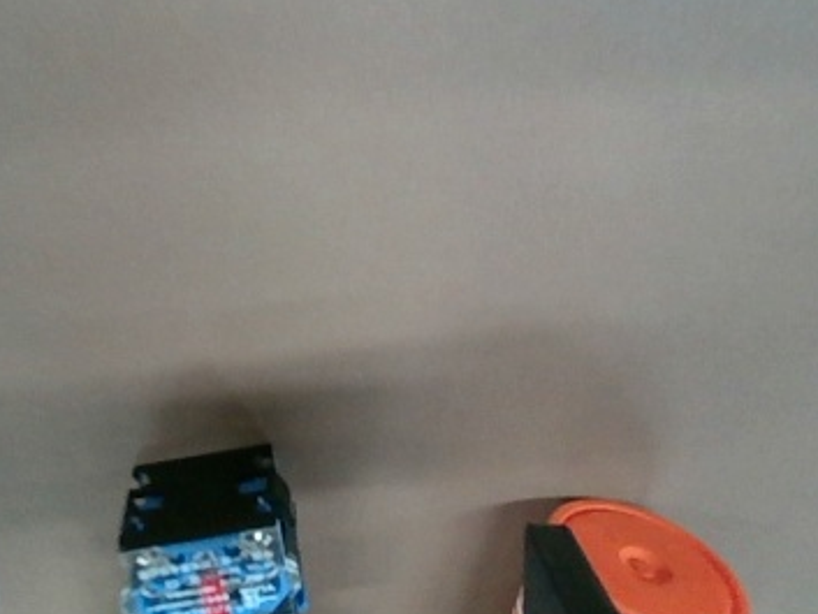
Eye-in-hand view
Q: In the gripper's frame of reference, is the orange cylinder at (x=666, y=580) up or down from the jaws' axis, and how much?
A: 2.4 centimetres down.
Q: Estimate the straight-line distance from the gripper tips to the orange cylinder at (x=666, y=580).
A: 9.7 centimetres.
